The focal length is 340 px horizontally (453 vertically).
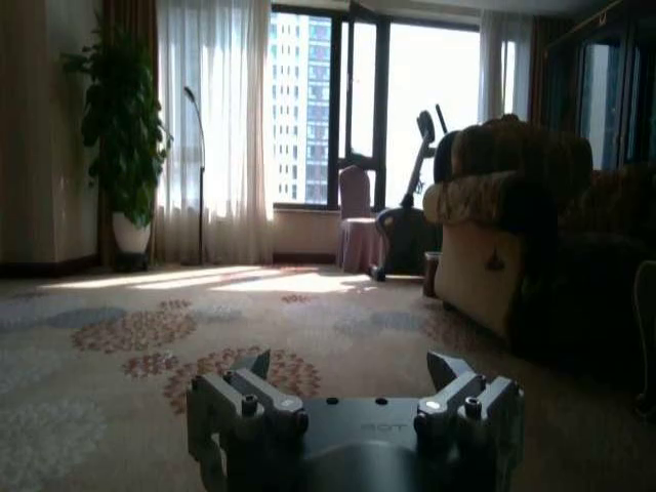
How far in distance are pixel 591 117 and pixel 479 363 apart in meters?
3.19

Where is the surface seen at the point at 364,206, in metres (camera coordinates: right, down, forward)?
(0.382, -0.369, 3.987)

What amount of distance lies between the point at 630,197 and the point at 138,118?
363.1cm

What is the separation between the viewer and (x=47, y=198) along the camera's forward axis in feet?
8.89

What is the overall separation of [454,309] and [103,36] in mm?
3899

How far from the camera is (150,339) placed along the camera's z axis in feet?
5.24

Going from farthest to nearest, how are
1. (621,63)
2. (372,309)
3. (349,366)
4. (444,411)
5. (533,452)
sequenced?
(621,63) > (372,309) > (349,366) > (533,452) > (444,411)

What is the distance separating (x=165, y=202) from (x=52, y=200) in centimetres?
108.6

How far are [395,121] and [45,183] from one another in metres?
3.55

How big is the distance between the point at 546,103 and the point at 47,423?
4.74 m

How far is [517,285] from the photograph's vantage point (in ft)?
5.23

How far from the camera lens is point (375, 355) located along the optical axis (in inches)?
60.83

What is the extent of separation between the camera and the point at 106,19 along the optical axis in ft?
11.27

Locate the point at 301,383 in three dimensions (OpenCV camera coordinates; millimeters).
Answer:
(-117, 390, 1268)

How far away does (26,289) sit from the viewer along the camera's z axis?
2308 mm

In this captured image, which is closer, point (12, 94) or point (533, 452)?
point (533, 452)

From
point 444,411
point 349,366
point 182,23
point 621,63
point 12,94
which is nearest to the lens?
point 444,411

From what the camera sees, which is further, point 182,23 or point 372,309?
point 182,23

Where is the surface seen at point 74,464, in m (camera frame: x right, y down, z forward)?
(-0.654, 0.414, 0.836)

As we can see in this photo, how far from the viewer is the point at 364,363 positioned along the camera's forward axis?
1461mm

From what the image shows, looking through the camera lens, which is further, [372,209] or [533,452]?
[372,209]

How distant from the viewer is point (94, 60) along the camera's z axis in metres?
2.86

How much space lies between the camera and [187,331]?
1714mm
